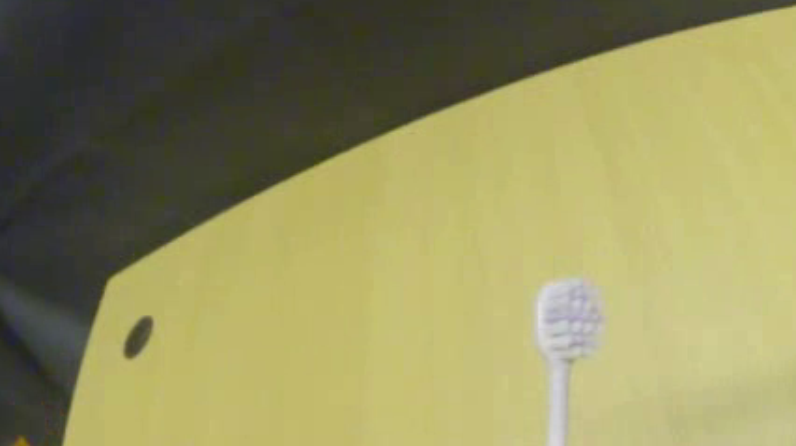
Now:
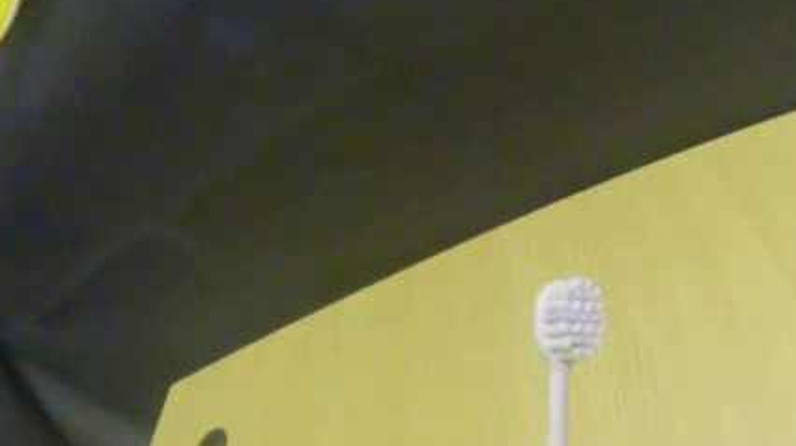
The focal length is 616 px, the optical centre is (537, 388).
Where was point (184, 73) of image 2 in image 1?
[108, 19]
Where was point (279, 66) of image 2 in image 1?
[188, 8]
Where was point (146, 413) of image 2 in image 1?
[84, 305]
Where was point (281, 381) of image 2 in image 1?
[196, 274]
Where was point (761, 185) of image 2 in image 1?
[613, 105]
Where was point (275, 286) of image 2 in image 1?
[193, 189]
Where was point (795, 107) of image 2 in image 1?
[667, 32]
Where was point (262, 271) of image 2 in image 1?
[181, 177]
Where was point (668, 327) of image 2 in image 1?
[499, 231]
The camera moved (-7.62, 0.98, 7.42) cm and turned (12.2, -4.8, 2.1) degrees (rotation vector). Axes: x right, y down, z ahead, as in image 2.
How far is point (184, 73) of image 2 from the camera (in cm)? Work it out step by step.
Same point in image 1: (108, 19)
Lens distortion: too large to triangulate
Depth ≈ 35.2 cm
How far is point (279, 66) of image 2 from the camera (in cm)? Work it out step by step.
Same point in image 1: (188, 8)
Lens distortion: too large to triangulate
Depth ≈ 36.9 cm
